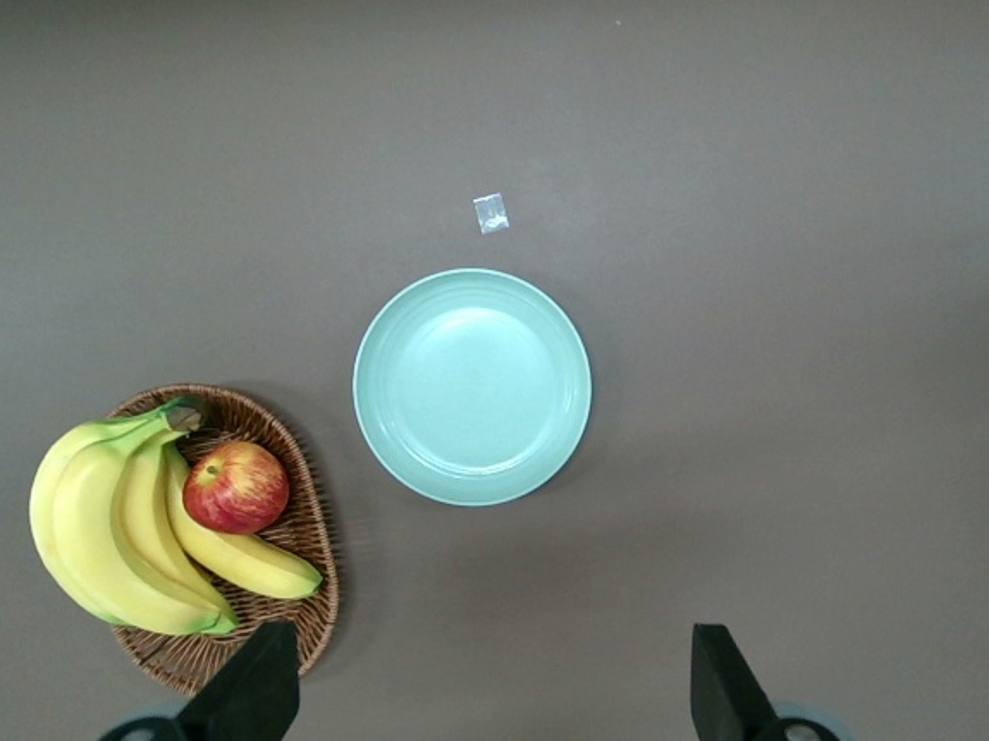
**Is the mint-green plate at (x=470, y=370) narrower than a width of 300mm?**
yes

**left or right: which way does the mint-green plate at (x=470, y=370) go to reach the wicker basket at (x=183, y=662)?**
left

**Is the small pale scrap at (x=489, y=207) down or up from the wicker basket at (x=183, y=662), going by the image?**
up

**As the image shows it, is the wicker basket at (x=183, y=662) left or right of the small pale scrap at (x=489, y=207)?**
left

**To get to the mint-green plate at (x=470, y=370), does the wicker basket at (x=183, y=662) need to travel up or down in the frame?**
up

